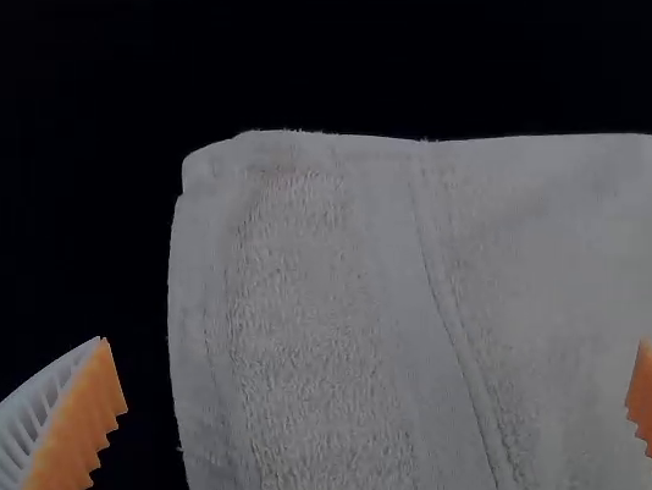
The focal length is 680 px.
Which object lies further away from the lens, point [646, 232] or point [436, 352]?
point [646, 232]
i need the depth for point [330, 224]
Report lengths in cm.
21.2 centimeters
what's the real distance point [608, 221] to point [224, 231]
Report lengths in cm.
14.0 centimeters
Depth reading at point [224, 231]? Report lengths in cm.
20.4 centimeters
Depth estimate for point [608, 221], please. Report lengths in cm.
23.3 centimeters
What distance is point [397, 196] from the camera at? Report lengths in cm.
22.2 centimeters
